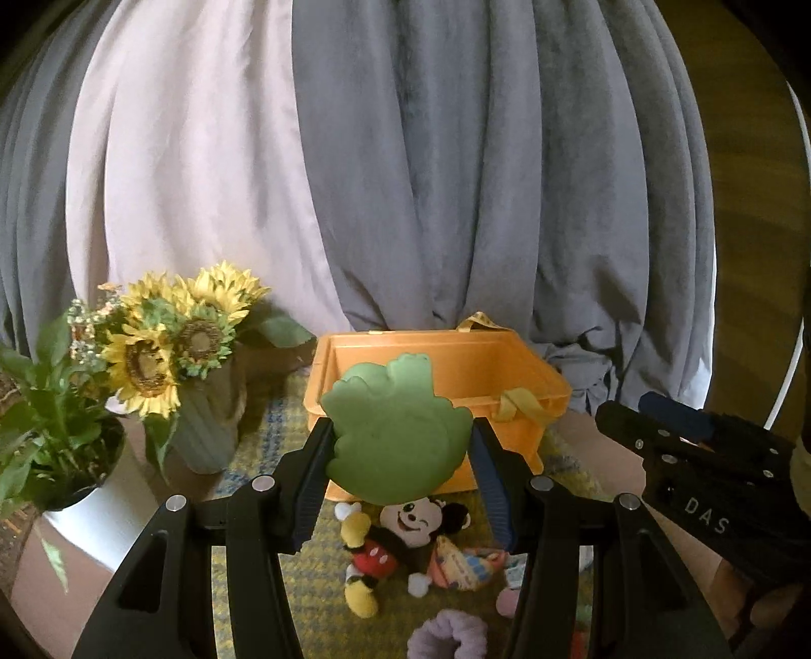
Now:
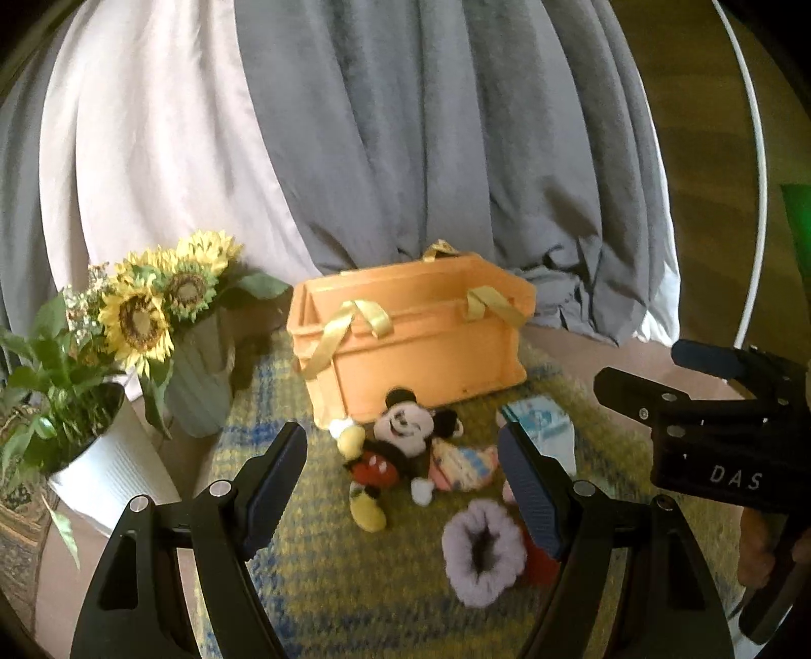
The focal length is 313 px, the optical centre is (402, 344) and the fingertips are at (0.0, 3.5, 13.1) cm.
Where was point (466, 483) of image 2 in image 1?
[464, 585]
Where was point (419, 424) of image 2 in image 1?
[428, 520]
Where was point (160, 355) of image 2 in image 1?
[165, 410]
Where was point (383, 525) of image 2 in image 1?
[374, 613]
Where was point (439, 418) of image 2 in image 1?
[448, 510]
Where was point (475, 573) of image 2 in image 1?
out of view
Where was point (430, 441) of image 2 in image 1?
[435, 537]
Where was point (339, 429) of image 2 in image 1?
[344, 514]
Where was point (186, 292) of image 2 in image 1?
[199, 343]
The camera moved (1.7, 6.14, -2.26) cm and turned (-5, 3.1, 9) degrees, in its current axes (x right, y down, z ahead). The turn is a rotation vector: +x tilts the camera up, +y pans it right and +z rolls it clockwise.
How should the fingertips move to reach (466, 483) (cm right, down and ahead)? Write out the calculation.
Same point in image 1: (464, 585)
Lens distortion: too large to triangulate
Depth ≈ 26.2 cm
Right of the camera ≈ 5.9 cm
Down from the camera ≈ 12.7 cm
Offset = (right, down, depth) − fingertips = (5.9, 12.7, 26.2) − (0.0, 3.5, 13.1) = (5.9, 9.2, 13.1) cm
If I closed now, would that point be between the fingertips? no
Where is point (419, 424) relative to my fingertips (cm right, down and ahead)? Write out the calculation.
Same point in image 1: (428, 520)
Lens distortion: too large to triangulate
Depth ≈ 30.7 cm
Right of the camera ≈ 1.8 cm
Down from the camera ≈ 8.0 cm
Offset = (right, down, depth) − fingertips = (1.8, 8.0, 30.7) − (0.0, 3.5, 13.1) = (1.8, 4.5, 17.6) cm
If I closed now, would that point be between the fingertips? no
